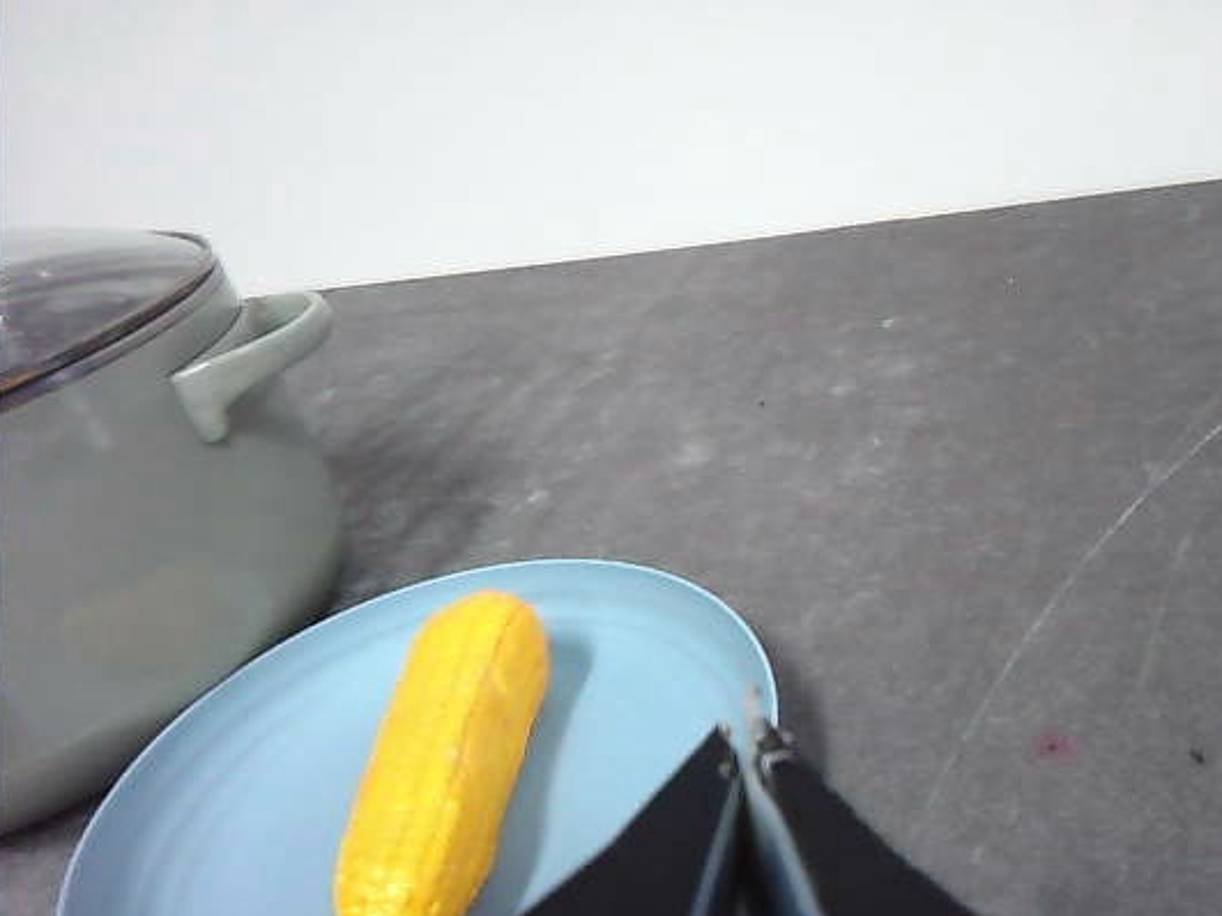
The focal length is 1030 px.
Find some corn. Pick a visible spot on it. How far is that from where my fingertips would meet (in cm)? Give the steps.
Where the fingertips would meet: pixel (744, 749), depth ~ 13.4 cm
Corn: pixel (447, 762), depth ~ 27.5 cm
Forward = object depth - fingertip depth = 27.5 - 13.4 = 14.1 cm
Right of the fingertips ~ -7.9 cm
Down from the fingertips ~ 3.1 cm
Straight-line distance = sqrt(forward**2 + right**2 + down**2) = sqrt(14.1**2 + (-7.9)**2 + 3.1**2) = 16.5 cm
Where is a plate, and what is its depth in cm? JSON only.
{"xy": [210, 806], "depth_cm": 31.8}
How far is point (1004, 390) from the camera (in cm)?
48.6
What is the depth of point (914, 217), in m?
0.74
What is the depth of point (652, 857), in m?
0.09
